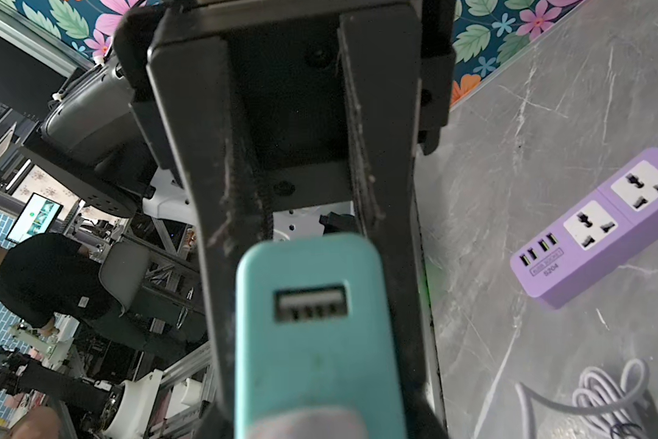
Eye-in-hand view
[request] remaining gripper advance to the purple power strip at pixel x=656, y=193?
[reply] 22.9 centimetres ahead.
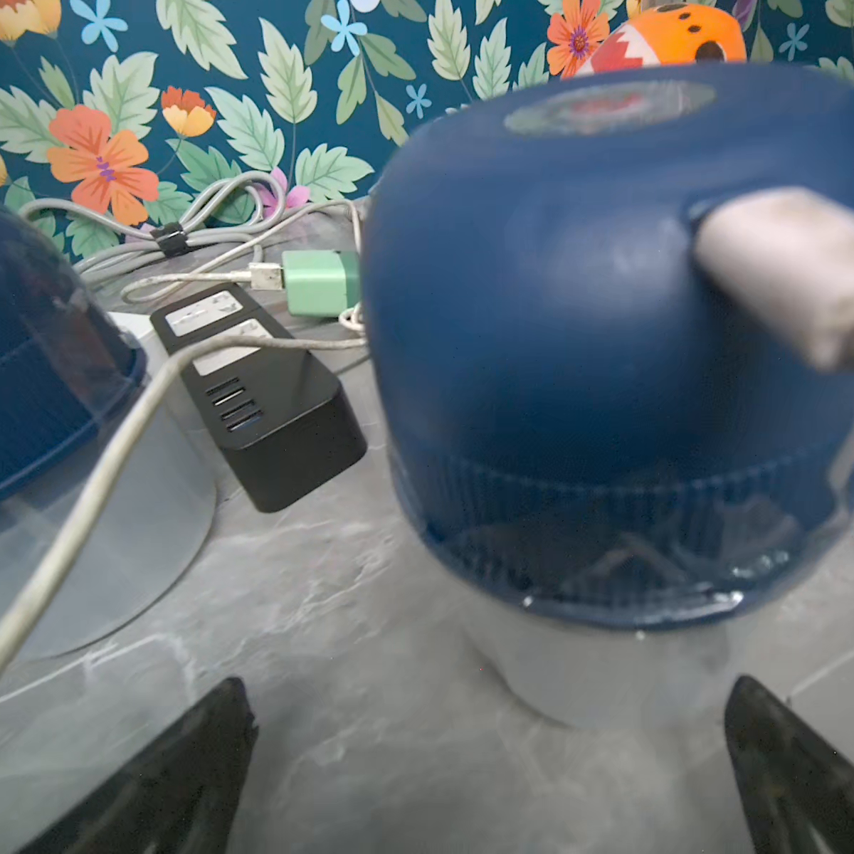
[request] remaining gripper advance to the adapter at pixel x=270, y=398?
[reply] 10.7 centimetres ahead.
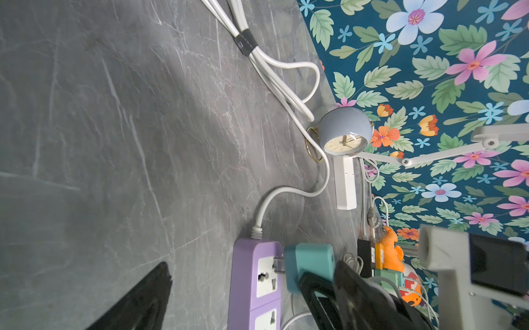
[request] remaining gripper advance to the teal plug adapter?
[reply] 5.9 centimetres ahead.
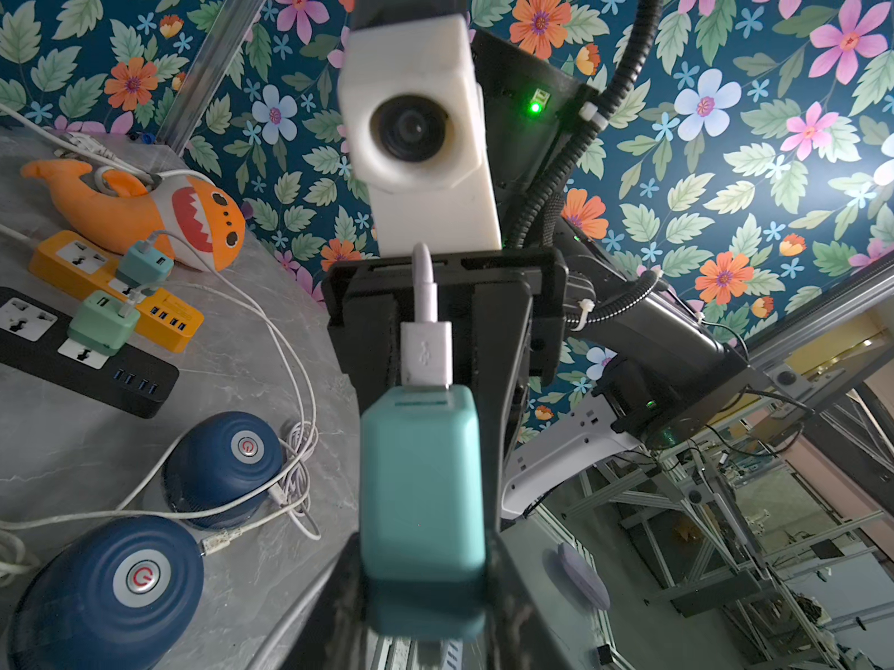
[request] remaining gripper advance to the black power strip?
[reply] 23.0 centimetres ahead.
